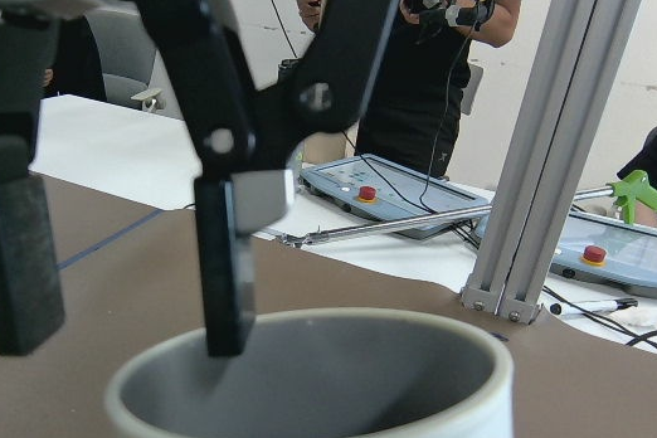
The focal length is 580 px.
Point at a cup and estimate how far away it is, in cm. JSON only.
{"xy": [356, 426], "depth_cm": 15.9}
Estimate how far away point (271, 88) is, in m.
0.12
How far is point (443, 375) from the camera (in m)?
0.14
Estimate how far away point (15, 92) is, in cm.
13.4
